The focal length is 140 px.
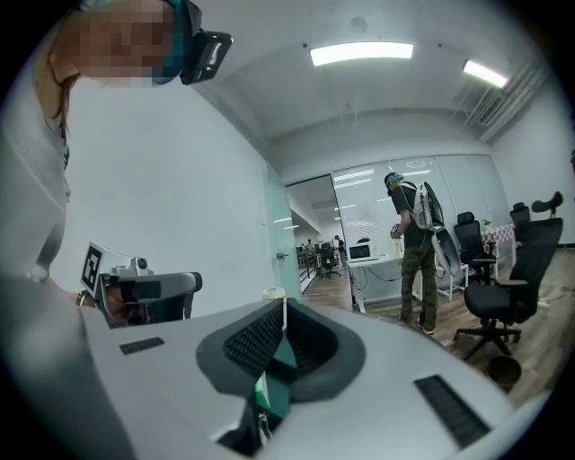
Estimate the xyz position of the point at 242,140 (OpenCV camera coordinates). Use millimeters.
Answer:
(-540, -1130, 1427)

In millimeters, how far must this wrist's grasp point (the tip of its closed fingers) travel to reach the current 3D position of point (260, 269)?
1376

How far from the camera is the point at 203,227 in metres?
0.836

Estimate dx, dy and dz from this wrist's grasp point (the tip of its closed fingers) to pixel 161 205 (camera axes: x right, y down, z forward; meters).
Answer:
(-0.668, -0.204, 0.466)

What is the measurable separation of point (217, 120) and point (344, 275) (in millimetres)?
4822

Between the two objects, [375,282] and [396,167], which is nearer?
[375,282]

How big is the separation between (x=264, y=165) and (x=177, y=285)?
2116mm

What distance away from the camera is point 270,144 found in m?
2.617

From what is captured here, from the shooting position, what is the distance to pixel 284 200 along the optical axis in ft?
7.552

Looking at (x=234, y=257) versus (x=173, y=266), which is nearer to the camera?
(x=173, y=266)

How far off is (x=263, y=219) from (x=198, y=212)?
0.913 metres

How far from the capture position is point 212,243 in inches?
35.08

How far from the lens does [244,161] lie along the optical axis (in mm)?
1431

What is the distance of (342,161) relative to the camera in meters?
2.189

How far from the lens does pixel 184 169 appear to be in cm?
72.3

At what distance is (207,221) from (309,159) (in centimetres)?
225.0

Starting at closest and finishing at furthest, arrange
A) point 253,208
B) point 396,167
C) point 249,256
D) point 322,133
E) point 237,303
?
point 237,303, point 249,256, point 253,208, point 396,167, point 322,133

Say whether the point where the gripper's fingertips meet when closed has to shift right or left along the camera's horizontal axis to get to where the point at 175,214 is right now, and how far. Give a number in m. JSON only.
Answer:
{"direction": "left", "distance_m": 0.632}

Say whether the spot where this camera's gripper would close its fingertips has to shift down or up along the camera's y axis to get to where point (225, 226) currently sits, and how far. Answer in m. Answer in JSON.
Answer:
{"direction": "up", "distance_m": 0.104}

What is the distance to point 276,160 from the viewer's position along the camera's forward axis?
8.548 feet

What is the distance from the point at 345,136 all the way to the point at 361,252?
7.188 ft

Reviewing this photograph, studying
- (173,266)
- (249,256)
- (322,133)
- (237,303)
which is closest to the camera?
(173,266)

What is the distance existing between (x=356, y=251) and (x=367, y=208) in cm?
80.4

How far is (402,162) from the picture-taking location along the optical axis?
1.825 m

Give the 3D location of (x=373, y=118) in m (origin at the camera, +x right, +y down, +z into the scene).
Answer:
(1.736, -2.304, 1.956)

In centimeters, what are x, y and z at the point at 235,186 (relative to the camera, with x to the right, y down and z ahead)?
(-49.1, -45.3, 123.3)
